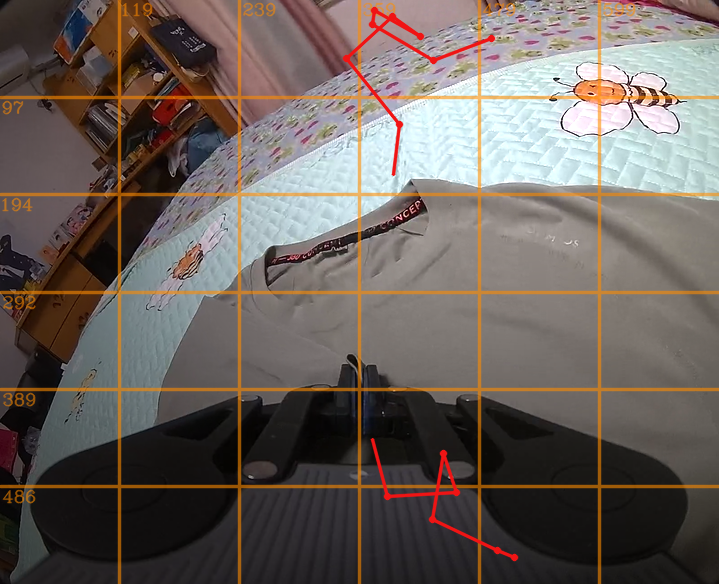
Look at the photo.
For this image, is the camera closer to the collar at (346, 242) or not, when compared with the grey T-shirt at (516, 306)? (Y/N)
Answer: N
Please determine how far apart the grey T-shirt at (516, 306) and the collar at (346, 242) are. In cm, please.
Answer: 14.1
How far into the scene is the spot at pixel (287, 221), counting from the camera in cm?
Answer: 34.4
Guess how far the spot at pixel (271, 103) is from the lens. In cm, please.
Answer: 170.6
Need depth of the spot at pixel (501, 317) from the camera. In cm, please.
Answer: 14.2
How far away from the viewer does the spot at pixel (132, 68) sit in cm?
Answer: 136.4
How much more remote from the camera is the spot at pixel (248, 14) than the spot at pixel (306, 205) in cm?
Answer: 97.5
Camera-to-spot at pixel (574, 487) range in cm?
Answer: 4.5
